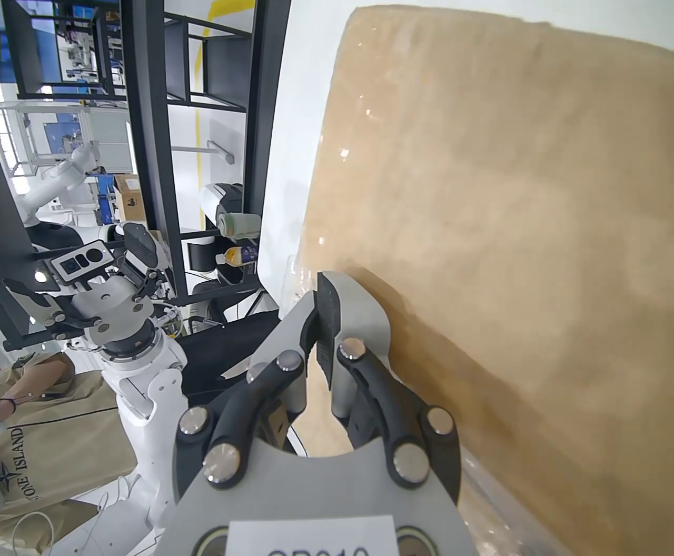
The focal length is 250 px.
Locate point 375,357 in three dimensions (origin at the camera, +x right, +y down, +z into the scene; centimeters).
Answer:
(1.3, 2.8, 8.2)

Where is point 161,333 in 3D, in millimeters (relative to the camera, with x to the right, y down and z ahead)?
(-241, 86, 350)

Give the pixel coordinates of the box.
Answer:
(500,210)

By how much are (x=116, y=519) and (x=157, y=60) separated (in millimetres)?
739

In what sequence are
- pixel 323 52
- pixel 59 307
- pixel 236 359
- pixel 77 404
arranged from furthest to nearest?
pixel 236 359 > pixel 77 404 > pixel 323 52 > pixel 59 307

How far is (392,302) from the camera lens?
0.124 meters

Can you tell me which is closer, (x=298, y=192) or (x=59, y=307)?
(x=59, y=307)

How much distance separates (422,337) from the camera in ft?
0.378

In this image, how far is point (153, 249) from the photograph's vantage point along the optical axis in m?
0.261

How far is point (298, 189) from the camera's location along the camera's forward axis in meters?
0.383

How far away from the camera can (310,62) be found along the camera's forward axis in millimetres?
317

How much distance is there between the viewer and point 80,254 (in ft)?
0.956

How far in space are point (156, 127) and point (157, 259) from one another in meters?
0.311

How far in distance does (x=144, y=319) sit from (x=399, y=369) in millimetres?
309

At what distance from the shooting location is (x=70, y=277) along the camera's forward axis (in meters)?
0.269

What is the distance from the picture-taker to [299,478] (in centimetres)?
5.3

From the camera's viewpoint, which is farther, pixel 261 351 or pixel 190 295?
pixel 190 295

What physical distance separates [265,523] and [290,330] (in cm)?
6.1
